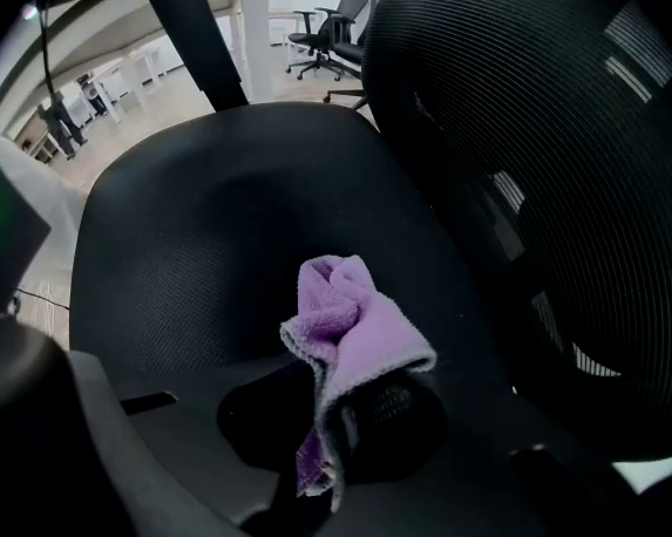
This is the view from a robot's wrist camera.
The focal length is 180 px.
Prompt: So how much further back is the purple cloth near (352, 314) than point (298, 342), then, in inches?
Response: 0.8

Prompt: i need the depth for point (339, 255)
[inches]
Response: 5.2

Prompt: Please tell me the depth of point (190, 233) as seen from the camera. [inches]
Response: 4.5

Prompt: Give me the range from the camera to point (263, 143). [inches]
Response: 5.9

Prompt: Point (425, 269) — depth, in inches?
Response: 5.5

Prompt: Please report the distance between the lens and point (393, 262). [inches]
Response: 5.4

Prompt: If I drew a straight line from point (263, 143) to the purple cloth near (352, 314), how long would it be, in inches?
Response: 7.1

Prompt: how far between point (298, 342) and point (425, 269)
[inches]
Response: 4.6

